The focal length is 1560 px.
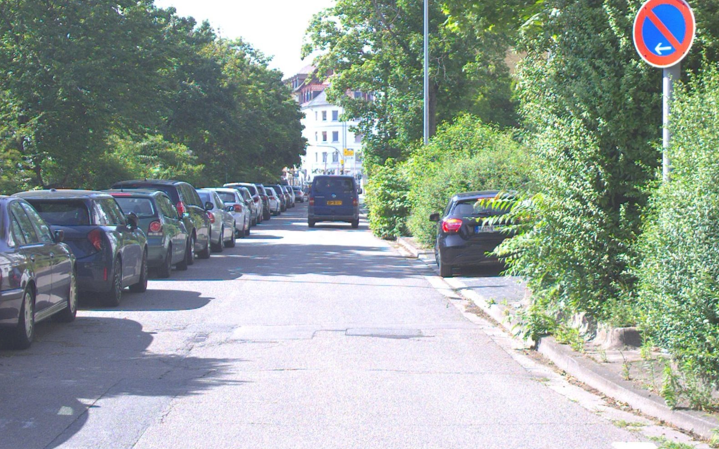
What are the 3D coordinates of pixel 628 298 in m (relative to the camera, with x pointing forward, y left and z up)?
(13.83, -2.38, -0.65)

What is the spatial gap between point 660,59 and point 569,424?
13.0 feet

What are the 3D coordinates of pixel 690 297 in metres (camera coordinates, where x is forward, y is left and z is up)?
(10.47, -2.21, -0.48)

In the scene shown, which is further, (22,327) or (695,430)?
(22,327)

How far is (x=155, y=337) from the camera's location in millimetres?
15716

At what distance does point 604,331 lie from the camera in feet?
46.2

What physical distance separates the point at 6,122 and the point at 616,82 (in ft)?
52.9

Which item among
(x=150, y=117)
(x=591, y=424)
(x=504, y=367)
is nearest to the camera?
(x=591, y=424)

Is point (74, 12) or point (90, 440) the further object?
point (74, 12)

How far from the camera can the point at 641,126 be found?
13.2 m

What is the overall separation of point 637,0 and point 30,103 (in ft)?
61.4

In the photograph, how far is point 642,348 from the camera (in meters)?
13.1

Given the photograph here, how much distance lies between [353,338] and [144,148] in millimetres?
27989

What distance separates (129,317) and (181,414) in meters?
7.76

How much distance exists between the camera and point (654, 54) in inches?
506

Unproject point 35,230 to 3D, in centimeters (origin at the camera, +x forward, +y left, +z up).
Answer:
(1464, 304, -6)

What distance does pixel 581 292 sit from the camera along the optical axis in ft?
48.1

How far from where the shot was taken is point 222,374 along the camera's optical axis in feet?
42.1

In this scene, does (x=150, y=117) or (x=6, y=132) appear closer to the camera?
(x=6, y=132)

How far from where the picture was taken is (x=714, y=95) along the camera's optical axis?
11.9 m

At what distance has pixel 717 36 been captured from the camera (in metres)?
13.0

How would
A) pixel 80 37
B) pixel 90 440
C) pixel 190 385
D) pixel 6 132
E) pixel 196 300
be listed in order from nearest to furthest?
pixel 90 440 → pixel 190 385 → pixel 196 300 → pixel 6 132 → pixel 80 37

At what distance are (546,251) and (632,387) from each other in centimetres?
463
